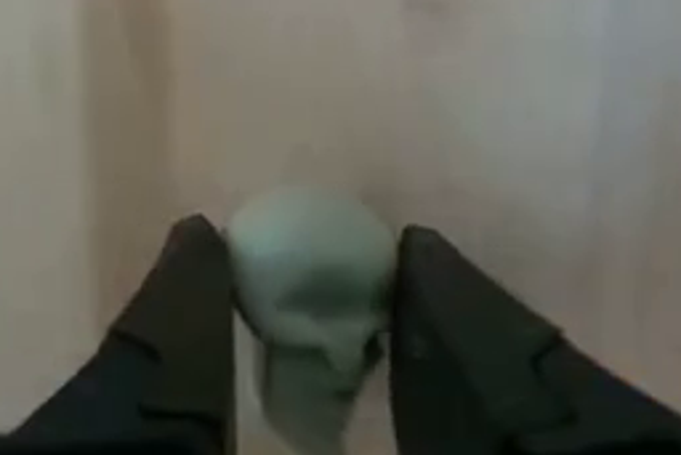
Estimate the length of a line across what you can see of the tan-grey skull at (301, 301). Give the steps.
Physical size: about 3.0 cm
Endpoints: (281, 436), (318, 189)
Size in the image = sqrt((318 - 281)^2 + (436 - 189)^2) = 250 px
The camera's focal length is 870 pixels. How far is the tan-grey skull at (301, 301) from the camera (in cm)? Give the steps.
Distance from the camera = focal length * physical size / size in the image = 870 * 3.0 / 250 = 10.4 cm
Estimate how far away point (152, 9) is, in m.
0.121
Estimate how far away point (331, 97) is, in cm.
11.8
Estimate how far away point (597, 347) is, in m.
0.113
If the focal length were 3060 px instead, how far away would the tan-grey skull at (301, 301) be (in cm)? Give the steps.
Distance from the camera = focal length * physical size / size in the image = 3060 * 3.0 / 250 = 36.7 cm
